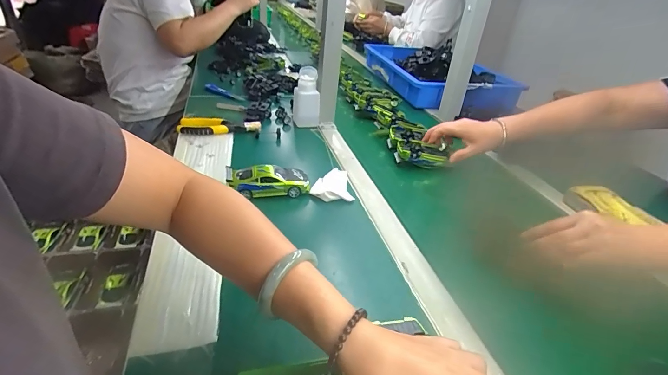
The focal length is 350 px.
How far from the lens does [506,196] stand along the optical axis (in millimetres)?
667

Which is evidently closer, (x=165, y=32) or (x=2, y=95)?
(x=2, y=95)

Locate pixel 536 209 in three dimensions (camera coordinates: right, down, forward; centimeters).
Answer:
(37.7, 4.0, 64.7)

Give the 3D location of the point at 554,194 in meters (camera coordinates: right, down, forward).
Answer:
(0.404, 0.013, 0.637)

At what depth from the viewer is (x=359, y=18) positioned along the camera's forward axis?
166.1 cm

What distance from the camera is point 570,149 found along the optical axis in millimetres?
805

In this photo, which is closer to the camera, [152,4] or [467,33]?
[467,33]

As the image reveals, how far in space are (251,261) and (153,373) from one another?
13.6 cm

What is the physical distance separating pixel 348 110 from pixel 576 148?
1.871ft

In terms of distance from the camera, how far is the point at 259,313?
0.370 meters

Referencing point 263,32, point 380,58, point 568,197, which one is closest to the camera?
point 568,197

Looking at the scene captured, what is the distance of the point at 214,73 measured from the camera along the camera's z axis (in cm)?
114.2

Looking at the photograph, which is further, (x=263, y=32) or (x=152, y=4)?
(x=263, y=32)

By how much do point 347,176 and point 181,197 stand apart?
35.4 cm

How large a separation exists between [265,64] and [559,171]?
90.9 cm

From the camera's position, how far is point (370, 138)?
0.866 m

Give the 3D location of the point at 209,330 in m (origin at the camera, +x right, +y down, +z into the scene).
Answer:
(-0.124, 0.143, 0.346)

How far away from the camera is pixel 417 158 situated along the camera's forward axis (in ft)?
2.238

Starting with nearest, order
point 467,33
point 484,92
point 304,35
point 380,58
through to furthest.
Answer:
point 467,33 → point 484,92 → point 380,58 → point 304,35

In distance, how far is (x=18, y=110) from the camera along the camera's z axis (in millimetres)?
213

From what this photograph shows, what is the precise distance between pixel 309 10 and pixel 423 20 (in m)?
1.408

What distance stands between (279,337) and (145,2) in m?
1.107

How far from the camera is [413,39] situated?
1.494 meters
